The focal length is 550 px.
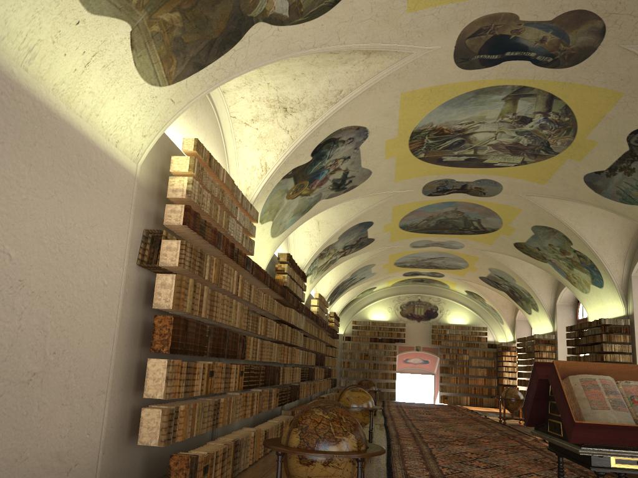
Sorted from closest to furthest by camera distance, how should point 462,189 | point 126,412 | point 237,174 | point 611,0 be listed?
point 126,412 < point 611,0 < point 237,174 < point 462,189

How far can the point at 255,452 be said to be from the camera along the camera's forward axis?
10.1m

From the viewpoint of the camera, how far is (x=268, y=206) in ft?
41.3

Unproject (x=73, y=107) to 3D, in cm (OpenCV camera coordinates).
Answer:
(-250, -145, 561)

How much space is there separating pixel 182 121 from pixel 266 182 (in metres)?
2.95

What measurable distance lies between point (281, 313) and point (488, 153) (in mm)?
6854

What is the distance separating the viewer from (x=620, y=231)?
1729 centimetres

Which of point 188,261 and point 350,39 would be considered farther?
point 350,39

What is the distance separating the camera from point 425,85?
35.7ft

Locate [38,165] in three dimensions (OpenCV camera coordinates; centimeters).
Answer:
(-258, -78, 509)

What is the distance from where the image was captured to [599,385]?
522 centimetres

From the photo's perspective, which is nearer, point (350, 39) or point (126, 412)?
point (126, 412)

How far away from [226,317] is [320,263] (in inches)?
457

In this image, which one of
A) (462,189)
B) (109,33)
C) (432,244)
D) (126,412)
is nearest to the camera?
(109,33)

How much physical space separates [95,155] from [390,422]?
1593cm

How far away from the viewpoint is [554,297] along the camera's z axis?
2559 centimetres

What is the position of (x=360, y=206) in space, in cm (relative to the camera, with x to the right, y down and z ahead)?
(134, -142, 1788)

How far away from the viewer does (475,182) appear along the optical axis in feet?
54.6

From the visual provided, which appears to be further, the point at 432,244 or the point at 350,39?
the point at 432,244

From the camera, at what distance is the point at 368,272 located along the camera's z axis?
95.0ft

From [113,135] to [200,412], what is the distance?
4.19 metres

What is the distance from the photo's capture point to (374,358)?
34.8m

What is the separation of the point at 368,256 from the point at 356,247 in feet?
10.9
